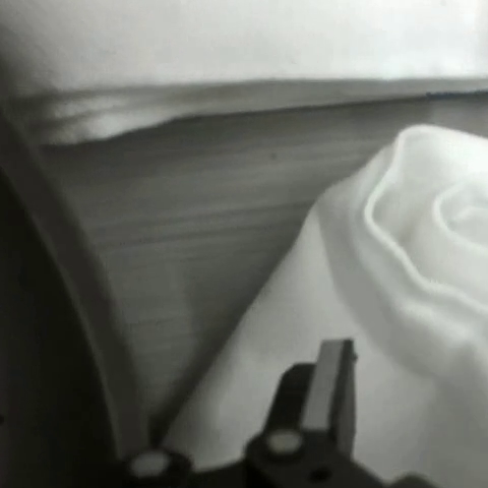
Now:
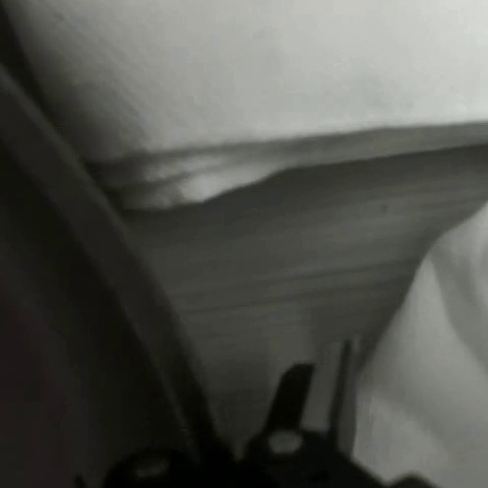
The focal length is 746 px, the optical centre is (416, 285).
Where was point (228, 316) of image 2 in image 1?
[129, 249]
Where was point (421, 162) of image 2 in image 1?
[306, 115]
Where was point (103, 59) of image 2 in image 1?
[16, 5]
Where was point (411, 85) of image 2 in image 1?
[294, 44]
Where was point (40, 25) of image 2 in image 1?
out of view
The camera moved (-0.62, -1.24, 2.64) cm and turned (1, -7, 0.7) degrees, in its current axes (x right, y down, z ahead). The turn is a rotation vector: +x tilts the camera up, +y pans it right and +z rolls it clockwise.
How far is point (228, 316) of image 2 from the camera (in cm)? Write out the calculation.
Same point in image 1: (129, 249)
Lens distortion: small
With the camera's turn undone = (129, 249) rotated by (-1, 7, -0.7) degrees = (229, 266)
Parallax in y = 266 - 316 = -50 px
Pixels from centre = 266 - 285 = -19 px
Depth = (focal length * move down - pixels from centre * move ahead) / parallax = (746 * (-1.24) - (-19) * 2.64) / (-50) = (-925.04 - (-50.16)) / (-50) = -874.88 / (-50) = 17.5 cm
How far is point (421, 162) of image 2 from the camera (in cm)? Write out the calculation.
Same point in image 1: (306, 115)
Lens distortion: small
With the camera's turn undone = (306, 115) rotated by (-1, 7, -0.7) degrees = (396, 131)
Parallax in y = 131 - 162 = -31 px
Pixels from centre = 131 - 285 = -154 px
Depth = (focal length * move down - pixels from centre * move ahead) / parallax = (746 * (-1.24) - (-154) * 2.64) / (-31) = (-925.04 - (-406.56)) / (-31) = -518.48 / (-31) = 16.7 cm
